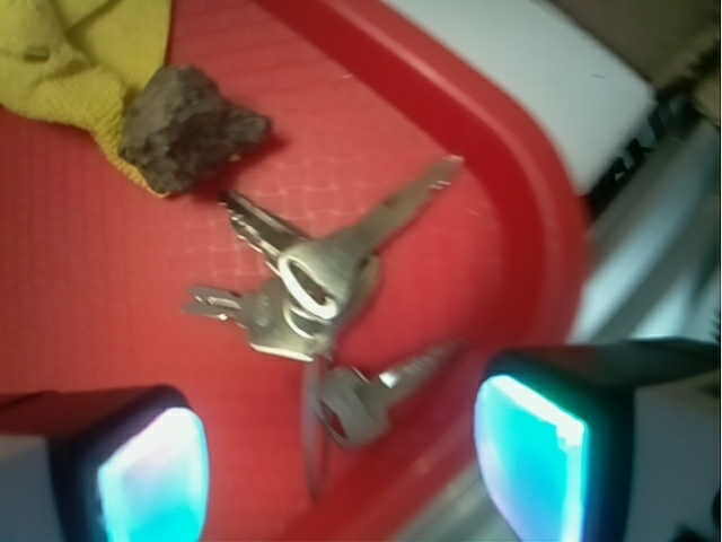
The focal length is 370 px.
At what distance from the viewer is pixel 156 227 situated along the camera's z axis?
12.1cm

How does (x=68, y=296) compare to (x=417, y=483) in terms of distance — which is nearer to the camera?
(x=417, y=483)

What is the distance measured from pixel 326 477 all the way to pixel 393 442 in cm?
2.5

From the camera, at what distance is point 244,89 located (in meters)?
0.117

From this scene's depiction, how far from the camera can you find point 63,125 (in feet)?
0.409

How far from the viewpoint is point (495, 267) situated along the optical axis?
109 millimetres

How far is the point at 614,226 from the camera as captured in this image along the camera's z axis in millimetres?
102

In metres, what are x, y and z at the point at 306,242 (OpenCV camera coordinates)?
(-0.011, -0.010, 0.109)

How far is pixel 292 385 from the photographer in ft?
0.383

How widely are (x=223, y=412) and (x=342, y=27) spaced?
123mm

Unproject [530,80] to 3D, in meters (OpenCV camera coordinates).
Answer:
(0.059, -0.061, 0.112)

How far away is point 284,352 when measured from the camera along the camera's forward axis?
0.364 feet

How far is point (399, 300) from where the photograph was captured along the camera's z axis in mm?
112

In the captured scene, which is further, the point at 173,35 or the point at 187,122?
the point at 173,35

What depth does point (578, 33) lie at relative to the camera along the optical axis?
110mm

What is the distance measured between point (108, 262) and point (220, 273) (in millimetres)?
41

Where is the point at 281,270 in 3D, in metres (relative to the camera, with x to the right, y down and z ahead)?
(-0.018, -0.002, 0.108)

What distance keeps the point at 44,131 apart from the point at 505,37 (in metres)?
0.163

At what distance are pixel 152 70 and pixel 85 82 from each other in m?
0.021

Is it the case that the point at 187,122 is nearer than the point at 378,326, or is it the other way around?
the point at 187,122

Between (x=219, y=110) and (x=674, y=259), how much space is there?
13.2 cm
